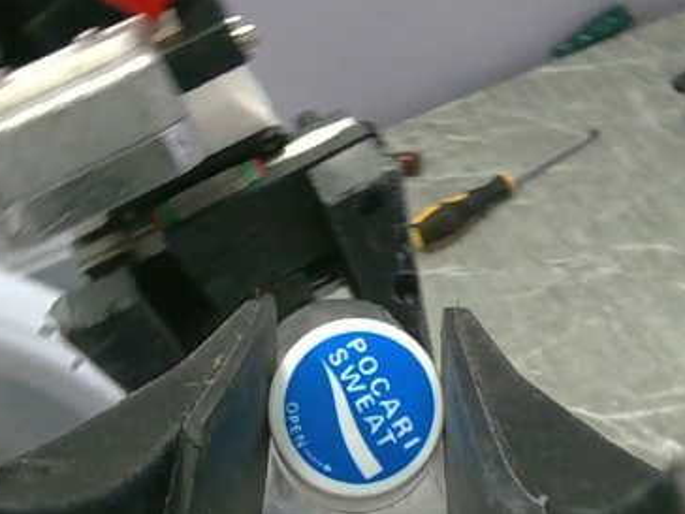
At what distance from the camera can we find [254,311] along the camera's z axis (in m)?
0.139

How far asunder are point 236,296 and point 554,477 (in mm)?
172

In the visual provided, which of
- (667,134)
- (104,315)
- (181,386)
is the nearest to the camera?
(181,386)

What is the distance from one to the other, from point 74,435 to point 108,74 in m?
0.082

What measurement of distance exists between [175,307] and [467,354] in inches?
5.21

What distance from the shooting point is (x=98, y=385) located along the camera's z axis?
510 mm

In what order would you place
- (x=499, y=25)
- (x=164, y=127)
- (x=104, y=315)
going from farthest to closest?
(x=499, y=25) > (x=104, y=315) > (x=164, y=127)

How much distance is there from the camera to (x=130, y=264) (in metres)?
0.213

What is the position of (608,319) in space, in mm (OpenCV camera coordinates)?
(209, 48, 630)

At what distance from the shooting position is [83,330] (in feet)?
0.658

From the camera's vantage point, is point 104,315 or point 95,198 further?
point 104,315

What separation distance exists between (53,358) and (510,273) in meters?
0.363

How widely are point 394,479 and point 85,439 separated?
0.185ft

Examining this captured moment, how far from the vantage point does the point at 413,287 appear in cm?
23.3

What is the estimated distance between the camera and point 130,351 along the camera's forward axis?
0.692ft

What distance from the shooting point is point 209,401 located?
0.099 metres

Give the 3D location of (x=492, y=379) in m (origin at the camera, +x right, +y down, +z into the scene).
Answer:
(0.019, 0.016, 0.104)

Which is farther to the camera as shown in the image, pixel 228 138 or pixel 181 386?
pixel 228 138

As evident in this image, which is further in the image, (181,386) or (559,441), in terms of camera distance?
(181,386)

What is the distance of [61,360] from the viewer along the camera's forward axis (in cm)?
50.1

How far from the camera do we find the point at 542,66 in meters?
0.801

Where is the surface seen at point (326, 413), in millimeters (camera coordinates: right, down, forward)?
(-2, 25, 132)

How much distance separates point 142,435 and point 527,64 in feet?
2.638
